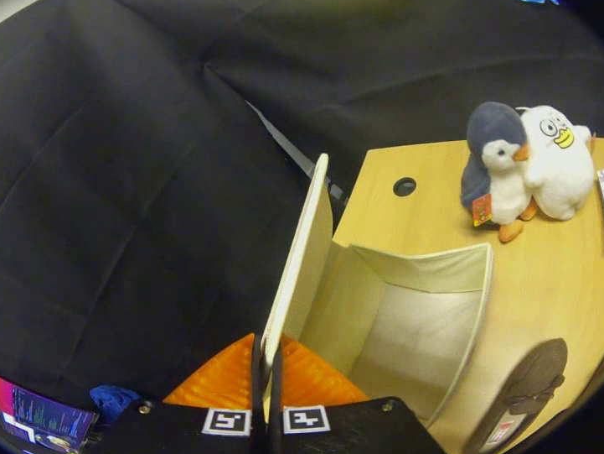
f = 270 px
**Question:** I need to know which is nearer the camera, the surface at 117,254 or the surface at 440,356.
**Answer:** surface at 440,356

**Question:** Which of these is closer to the viewer: the surface at 440,123 or the surface at 186,221?
**Answer:** surface at 440,123

**Question:** If you measured from the camera, would the surface at 403,235 or the surface at 365,176 be closer?
**Answer:** surface at 403,235

**Question:** What distance is the surface at 195,117 from the camera at, in meters? No need to be exact. Just the number.
**Answer:** 0.69

**Question:** Tell me how far it is between the surface at 195,117 and the surface at 186,221. (in meters) No need to be exact. Just the number.
**Answer:** 0.35

